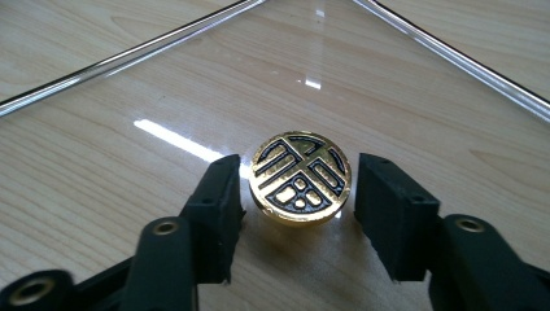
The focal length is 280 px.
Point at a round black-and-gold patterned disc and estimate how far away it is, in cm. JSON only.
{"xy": [300, 176], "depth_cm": 8.4}
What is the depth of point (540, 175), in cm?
12.3
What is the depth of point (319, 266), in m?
0.103
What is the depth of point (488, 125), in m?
0.137
